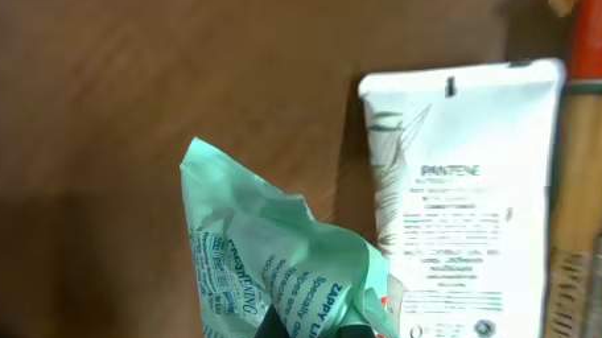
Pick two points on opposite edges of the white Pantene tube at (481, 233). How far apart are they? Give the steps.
Actual size ≈ 6.5 cm
Opposite edges: (378, 233), (547, 233)
Size in pixels = 547 − 378 = 169 px
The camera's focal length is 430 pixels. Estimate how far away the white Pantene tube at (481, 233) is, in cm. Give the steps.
Distance from the camera = focal length × actual size ÷ size in pixels = 430 × 6.5 ÷ 169 = 16.5 cm
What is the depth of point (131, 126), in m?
0.203
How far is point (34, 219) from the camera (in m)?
0.213
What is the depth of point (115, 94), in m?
0.201
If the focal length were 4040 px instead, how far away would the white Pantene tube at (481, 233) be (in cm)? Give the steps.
Distance from the camera = focal length × actual size ÷ size in pixels = 4040 × 6.5 ÷ 169 = 155.4 cm
